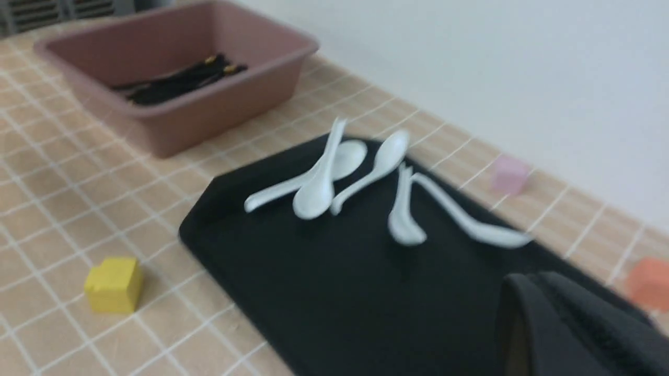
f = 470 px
1. Is the surface at (538,172) less than 30 centimetres away from where the picture was taken?
nope
2. Quick one: depth of the surface at (208,298)? Round it. Don't use digits.
forty-five centimetres
3. Of the surface at (412,223) and the surface at (96,308), which lies nearer to the camera?
the surface at (96,308)
4. Q: distance between the surface at (412,223) and the surface at (145,241)? Round it. Don't use digits.
twenty-eight centimetres
5. Calculate the distance from the surface at (208,298) to the surface at (96,308). Round it. Don't use digits.
nine centimetres
6. Depth difference? the surface at (206,93) vs. the surface at (243,318). Round it. Don't use digits.
eleven centimetres
